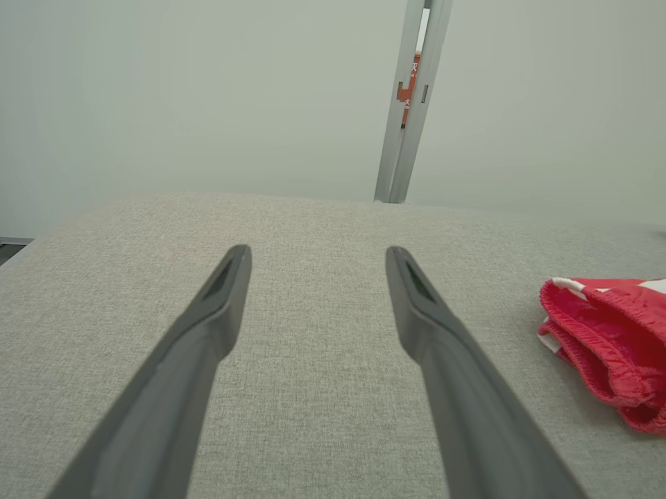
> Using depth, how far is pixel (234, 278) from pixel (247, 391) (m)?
0.151 m
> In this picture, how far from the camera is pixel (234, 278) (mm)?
88 mm
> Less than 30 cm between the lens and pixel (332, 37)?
no
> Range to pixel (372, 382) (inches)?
9.0 in
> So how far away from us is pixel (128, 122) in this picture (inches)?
26.1 in
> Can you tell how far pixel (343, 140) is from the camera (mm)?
722 mm
